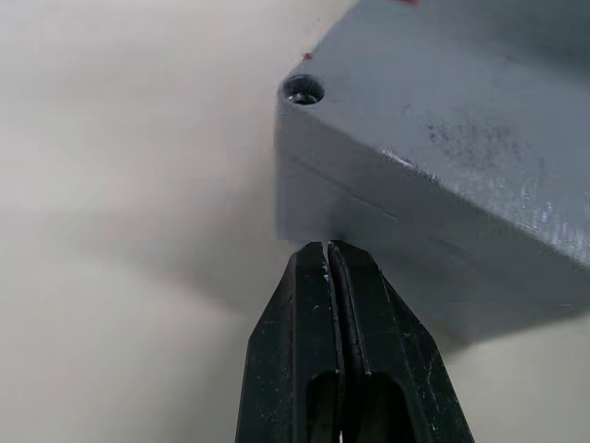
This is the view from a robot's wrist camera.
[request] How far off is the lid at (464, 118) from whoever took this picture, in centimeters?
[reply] Approximately 7.2 cm.
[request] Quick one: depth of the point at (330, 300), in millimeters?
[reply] Approximately 69 mm.
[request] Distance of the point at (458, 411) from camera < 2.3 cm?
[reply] Nope.
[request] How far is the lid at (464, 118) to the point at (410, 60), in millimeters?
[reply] Approximately 17 mm.
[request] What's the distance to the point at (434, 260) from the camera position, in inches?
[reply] Approximately 3.1 in.
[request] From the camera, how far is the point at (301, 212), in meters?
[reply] Approximately 0.092 m.
